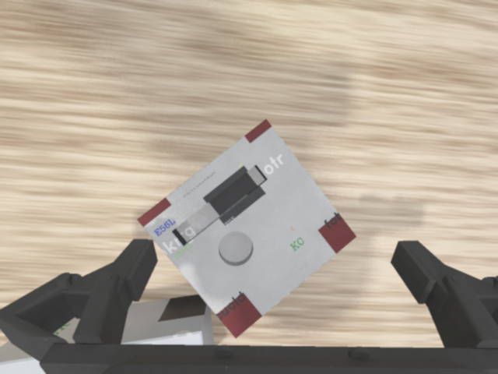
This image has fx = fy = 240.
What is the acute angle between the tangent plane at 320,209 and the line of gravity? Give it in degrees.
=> 90
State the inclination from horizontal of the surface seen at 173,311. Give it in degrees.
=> 90
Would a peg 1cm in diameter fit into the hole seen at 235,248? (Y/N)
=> Y
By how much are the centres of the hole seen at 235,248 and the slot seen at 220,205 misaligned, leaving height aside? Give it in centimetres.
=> 3
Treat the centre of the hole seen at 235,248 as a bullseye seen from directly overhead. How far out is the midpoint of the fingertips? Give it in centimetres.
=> 2
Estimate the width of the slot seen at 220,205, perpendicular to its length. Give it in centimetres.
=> 1
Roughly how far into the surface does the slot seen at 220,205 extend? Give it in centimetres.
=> 1
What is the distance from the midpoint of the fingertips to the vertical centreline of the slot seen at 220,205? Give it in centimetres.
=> 3
